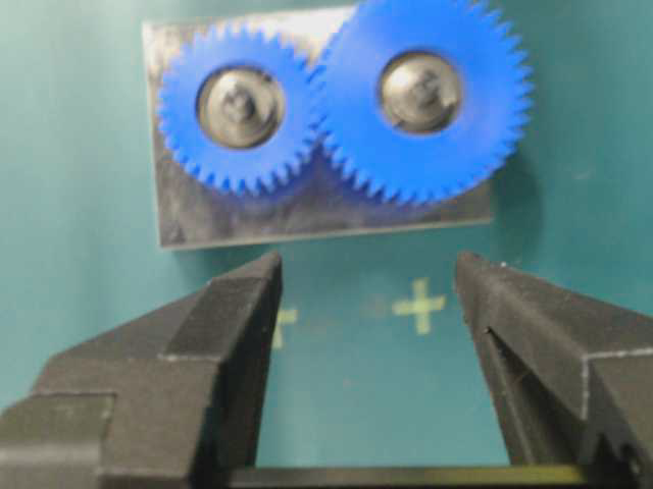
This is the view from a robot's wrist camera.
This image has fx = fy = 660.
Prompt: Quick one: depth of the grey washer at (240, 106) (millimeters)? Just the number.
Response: 256

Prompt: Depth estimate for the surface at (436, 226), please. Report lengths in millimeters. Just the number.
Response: 307

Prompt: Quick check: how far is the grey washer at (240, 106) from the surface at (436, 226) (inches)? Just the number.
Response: 4.3

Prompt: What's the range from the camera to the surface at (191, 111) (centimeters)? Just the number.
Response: 26.0

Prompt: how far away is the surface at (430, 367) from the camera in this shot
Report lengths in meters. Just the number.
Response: 0.328

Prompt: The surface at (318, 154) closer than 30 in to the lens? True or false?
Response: true

